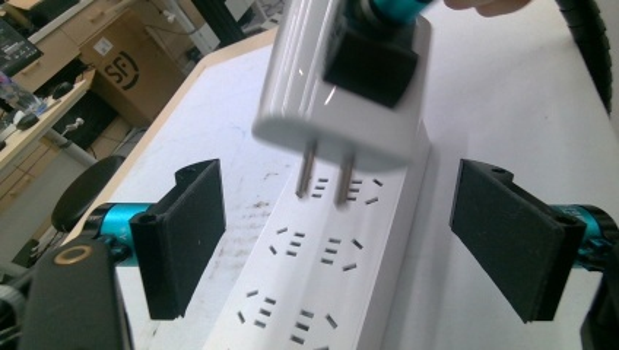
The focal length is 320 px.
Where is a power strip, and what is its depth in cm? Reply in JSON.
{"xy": [308, 302], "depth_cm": 16.7}
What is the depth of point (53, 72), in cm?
233.2
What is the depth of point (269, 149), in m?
0.33
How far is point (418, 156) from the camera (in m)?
0.21
